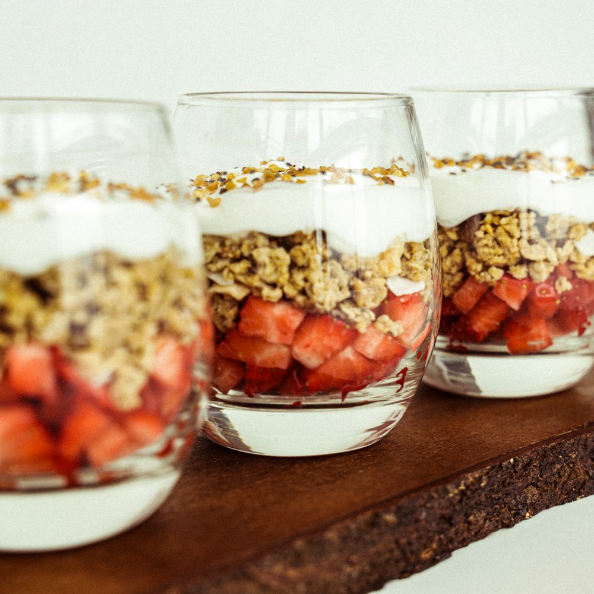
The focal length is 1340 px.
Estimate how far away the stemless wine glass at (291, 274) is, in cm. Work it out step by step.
Edge pixels: (306, 92), (306, 457)
True size ≈ 10.8 cm
Size in pixels = 457 - 92 = 365 px
Depth = focal length × true size / size in pixels = 1340 × 10.8 / 365 = 39.6 cm
